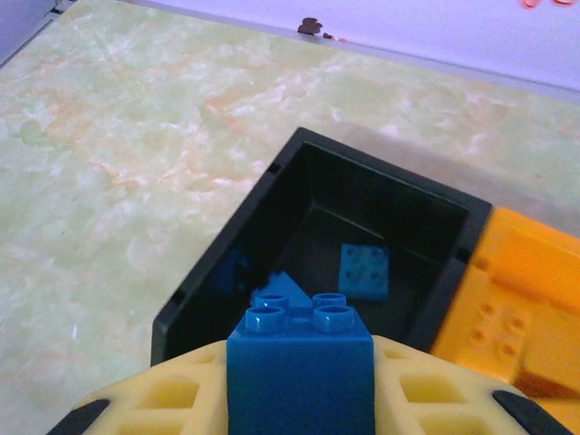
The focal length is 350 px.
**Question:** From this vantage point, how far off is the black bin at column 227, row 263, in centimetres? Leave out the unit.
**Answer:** 19.8

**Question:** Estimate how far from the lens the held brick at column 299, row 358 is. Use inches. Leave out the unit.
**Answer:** 2.6

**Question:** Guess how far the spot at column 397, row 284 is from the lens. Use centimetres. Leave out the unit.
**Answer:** 24.5

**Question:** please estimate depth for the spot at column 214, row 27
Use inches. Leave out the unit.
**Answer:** 15.9

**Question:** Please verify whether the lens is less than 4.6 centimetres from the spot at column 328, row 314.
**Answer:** No.

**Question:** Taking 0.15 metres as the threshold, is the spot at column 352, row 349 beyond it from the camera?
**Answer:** No.

